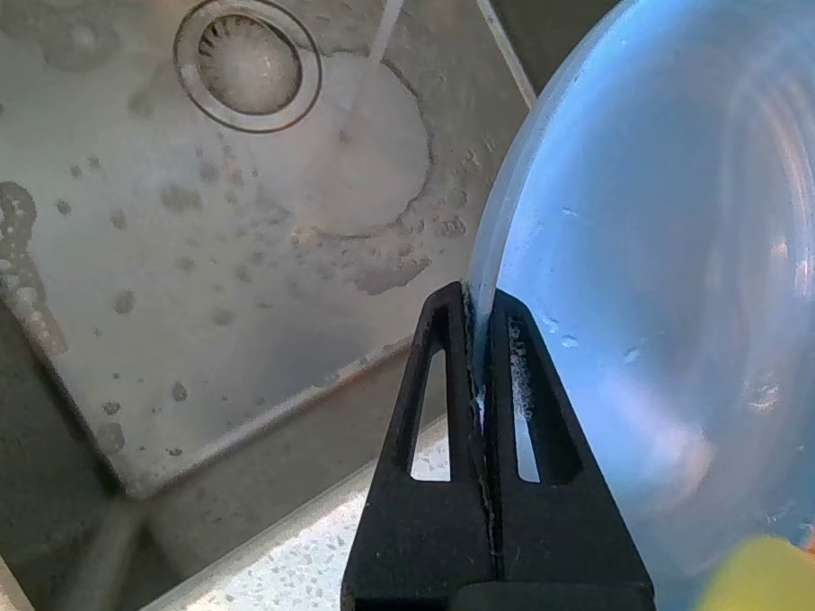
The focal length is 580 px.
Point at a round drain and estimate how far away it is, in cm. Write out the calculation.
Location: (248, 64)
Endpoints: (176, 66), (320, 66)
Apparent size = 320 - 176 = 144 px
True size ≈ 11.4 cm
Depth = focal length × true size / apparent size = 580 × 11.4 / 144 = 45.9 cm
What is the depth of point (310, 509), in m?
0.254
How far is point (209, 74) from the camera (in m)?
0.455
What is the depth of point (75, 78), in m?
0.420
